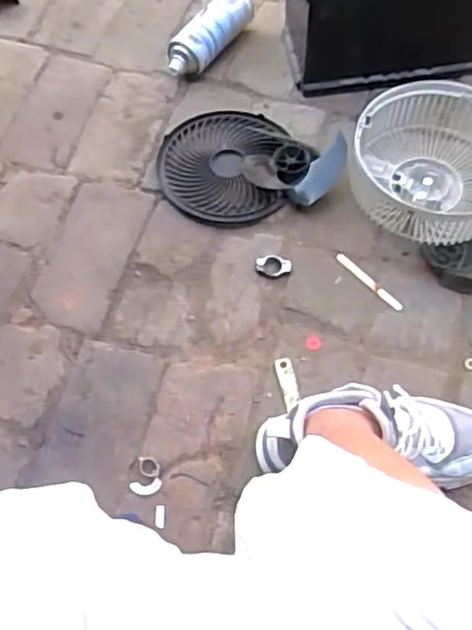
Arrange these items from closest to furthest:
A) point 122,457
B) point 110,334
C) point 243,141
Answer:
1. point 122,457
2. point 110,334
3. point 243,141

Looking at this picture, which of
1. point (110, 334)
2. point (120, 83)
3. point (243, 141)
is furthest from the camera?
point (120, 83)

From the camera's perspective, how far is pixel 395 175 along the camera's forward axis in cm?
90.4

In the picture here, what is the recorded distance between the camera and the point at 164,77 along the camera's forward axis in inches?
41.62

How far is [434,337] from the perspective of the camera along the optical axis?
0.822m

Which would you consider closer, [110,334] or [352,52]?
[110,334]

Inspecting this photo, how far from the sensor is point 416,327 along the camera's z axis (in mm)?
830

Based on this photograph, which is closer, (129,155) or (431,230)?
(431,230)

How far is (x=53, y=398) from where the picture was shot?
800 mm

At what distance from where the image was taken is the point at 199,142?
0.976 meters

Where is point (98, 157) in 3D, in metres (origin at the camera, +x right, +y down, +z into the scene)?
(-0.208, -0.236, 0.984)

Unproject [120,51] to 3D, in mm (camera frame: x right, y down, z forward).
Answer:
(-193, -435, 1095)

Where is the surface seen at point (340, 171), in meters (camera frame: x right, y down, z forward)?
(0.143, -0.196, 0.914)

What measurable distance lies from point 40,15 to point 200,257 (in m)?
0.588

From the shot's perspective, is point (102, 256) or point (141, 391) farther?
point (102, 256)

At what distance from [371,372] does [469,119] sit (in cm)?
37.9

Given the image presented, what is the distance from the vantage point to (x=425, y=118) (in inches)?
36.50

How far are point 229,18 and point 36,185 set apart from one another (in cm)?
40.4

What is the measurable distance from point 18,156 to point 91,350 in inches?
14.40

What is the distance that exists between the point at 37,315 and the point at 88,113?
373 mm

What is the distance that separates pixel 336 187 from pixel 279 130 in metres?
0.143

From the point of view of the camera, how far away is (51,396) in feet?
2.629

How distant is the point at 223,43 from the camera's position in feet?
3.447
